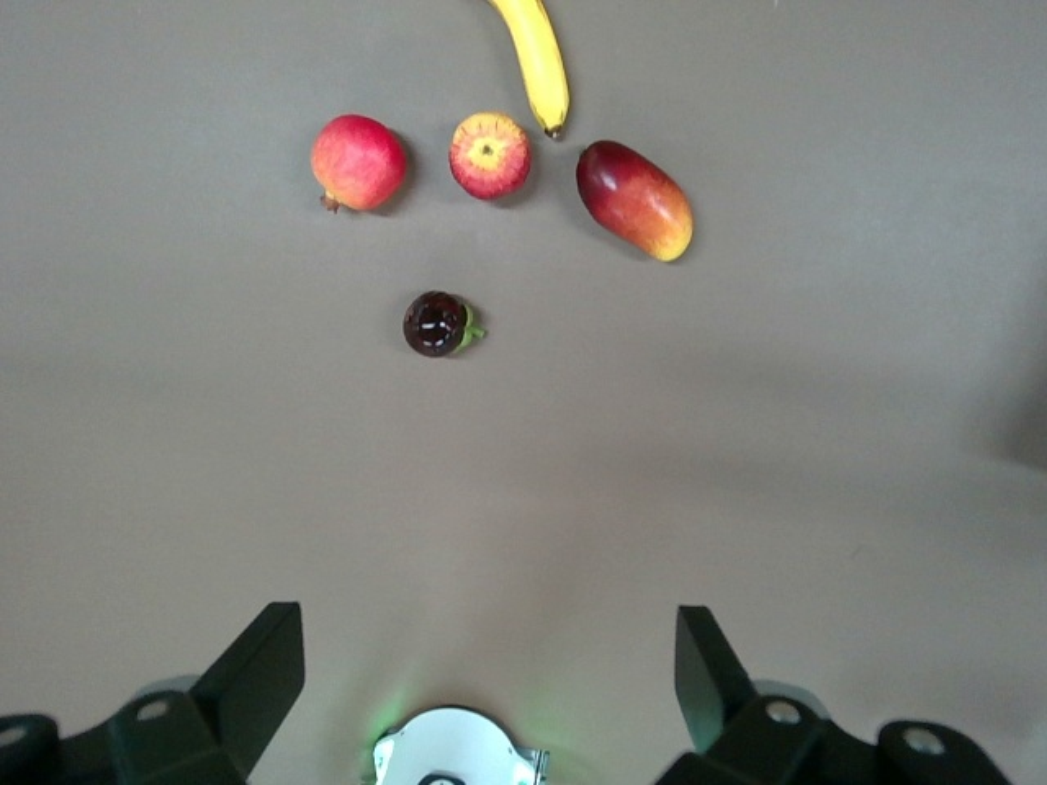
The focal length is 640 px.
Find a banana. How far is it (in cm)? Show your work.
Position in the image: (535, 56)
Endpoints: (520, 69), (560, 53)
Size in the image = √((560 - 520)² + (69 - 53)²) = 43 px
Physical size ≈ 3.6 cm
Depth = focal length × physical size / size in the image = 640 × 3.6 / 43 = 53.6 cm
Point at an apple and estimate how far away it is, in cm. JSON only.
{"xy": [491, 154], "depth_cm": 52.6}
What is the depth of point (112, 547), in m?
0.713
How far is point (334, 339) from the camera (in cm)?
63.9
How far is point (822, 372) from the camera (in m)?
0.614
